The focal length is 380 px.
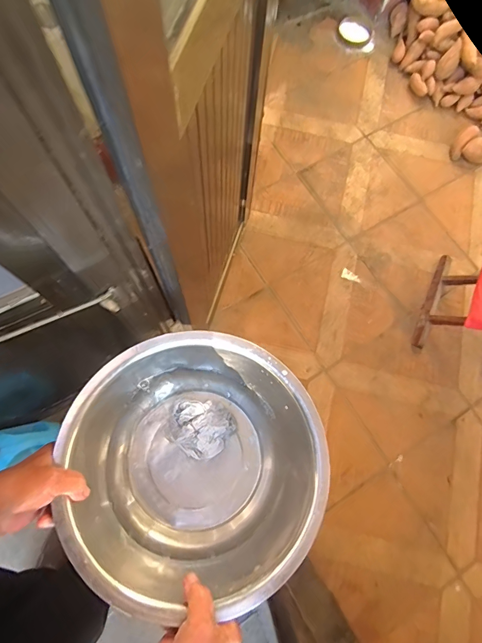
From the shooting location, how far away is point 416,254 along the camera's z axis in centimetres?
119.6

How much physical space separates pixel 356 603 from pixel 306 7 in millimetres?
2136

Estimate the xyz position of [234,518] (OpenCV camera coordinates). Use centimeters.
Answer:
(-1.0, 29.4, 56.1)

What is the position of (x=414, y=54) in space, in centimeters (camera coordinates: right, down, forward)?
(64.0, -98.3, 138.3)

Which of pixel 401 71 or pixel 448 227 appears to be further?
pixel 401 71

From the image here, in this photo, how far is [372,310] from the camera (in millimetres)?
1155

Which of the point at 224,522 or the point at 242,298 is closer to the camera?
the point at 224,522

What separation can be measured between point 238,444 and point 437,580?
30.73 inches

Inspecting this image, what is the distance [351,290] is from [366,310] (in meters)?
0.074

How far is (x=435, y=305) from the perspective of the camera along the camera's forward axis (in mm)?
1134

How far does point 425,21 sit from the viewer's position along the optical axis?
1356 millimetres

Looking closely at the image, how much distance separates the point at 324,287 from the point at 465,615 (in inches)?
36.59

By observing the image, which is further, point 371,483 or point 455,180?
point 455,180

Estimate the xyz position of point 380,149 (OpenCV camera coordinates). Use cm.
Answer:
(49.3, -60.9, 132.9)

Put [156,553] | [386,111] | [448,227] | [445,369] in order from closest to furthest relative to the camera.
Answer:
[156,553] → [445,369] → [448,227] → [386,111]

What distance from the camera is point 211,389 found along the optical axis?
60.0 cm

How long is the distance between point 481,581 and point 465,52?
5.403 feet

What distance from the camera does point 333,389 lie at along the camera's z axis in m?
1.079

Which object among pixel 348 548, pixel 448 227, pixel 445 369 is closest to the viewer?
pixel 348 548

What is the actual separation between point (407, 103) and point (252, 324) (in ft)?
3.374

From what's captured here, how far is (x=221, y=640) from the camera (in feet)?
1.369

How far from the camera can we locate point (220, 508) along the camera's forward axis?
57.2 centimetres

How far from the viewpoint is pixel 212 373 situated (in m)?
0.596
